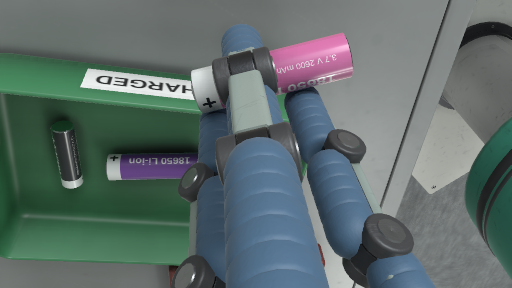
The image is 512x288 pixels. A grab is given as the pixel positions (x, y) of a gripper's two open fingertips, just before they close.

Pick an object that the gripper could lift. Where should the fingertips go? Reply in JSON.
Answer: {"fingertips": [[42, 150], [98, 151]]}

